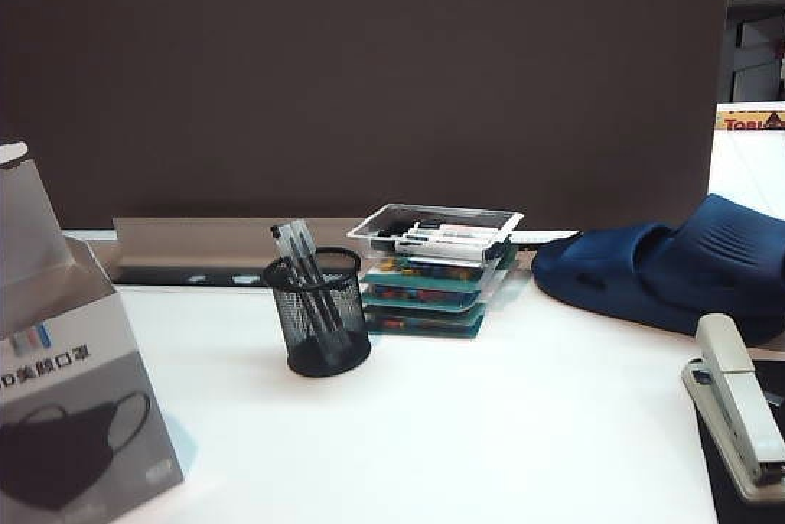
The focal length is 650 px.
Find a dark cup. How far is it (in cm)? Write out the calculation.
Pixel: (321, 315)
Edge pixels: (282, 323), (360, 301)
Apparent size = √((360 − 282)² + (323 − 301)²) = 81 px
Real size ≈ 7.5 cm
Distance from the camera = focal length × real size / apparent size = 650 × 7.5 / 81 = 60.2 cm
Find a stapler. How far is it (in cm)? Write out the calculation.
Pixel: (722, 383)
Edge pixels: (697, 326), (773, 502)
Apparent size = √((773 − 697)² + (502 − 326)²) = 192 px
Real size ≈ 14.9 cm
Distance from the camera = focal length × real size / apparent size = 650 × 14.9 / 192 = 50.4 cm
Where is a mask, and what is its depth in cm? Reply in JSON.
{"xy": [48, 458], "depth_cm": 44.5}
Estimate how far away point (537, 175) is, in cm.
80.5
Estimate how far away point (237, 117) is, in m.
0.842
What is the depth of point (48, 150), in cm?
92.0
